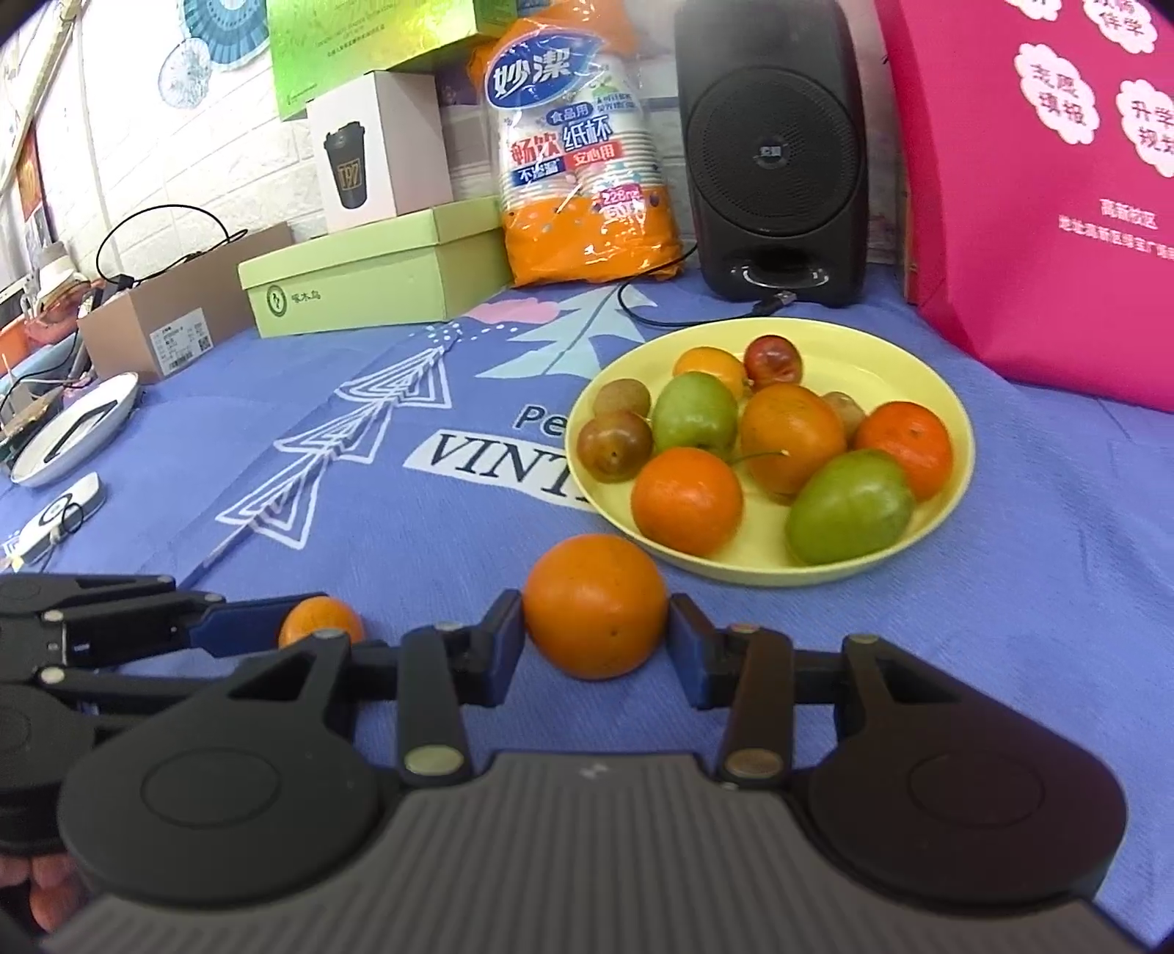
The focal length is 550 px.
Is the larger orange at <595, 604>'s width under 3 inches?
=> Yes
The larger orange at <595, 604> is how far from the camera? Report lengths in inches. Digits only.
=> 4.9
